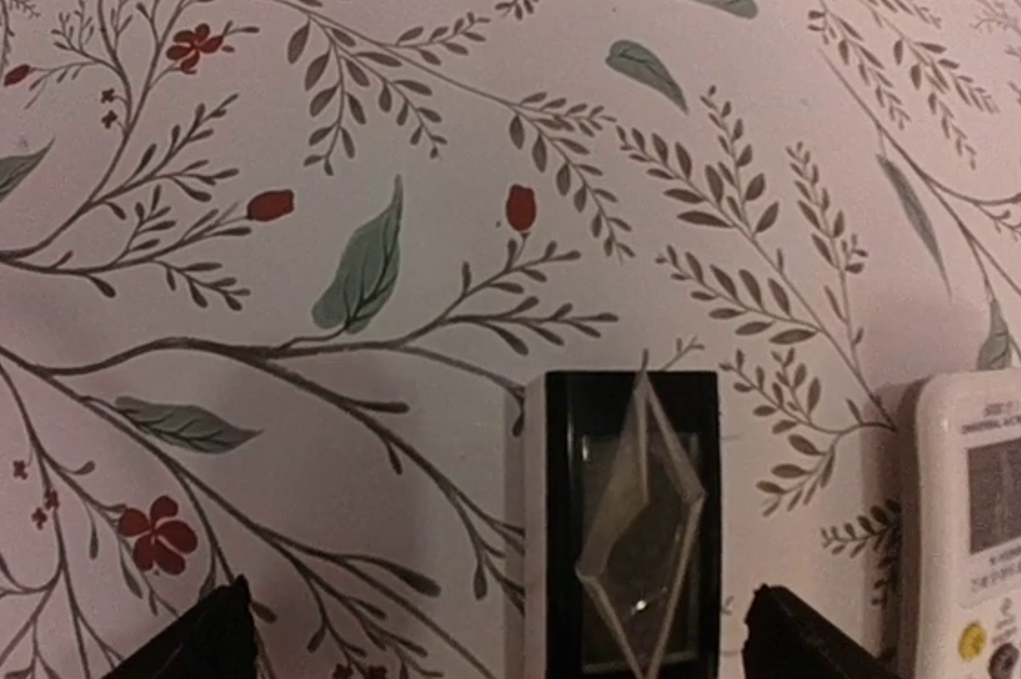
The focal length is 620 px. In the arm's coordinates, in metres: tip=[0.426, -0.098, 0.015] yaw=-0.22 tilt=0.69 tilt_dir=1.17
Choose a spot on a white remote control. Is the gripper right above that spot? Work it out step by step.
White remote control: pixel (978, 489)
Going straight down, the gripper lands at: (491, 610)
Offset right in the image ≈ 0.100 m
Offset up in the image ≈ 0.015 m
Image right, in the arm's axes = (cos(yaw), sin(yaw)) = (cos(-0.22), sin(-0.22)) = (0.976, -0.218)
Image up, in the arm's axes = (-sin(yaw), cos(yaw)) = (0.218, 0.976)
Move = offset right × image right + offset up × image up = 0.100 × (0.976, -0.218) + 0.015 × (0.218, 0.976) = (0.101, -0.007) m
Target = tip + move = (0.426, -0.098) + (0.101, -0.007) = (0.527, -0.105) m
Length of the move = √(0.101² + (-0.007)²) = 0.101 m
Lined up (within 0.02 m)? 0.101 ≥ 0.02, so no
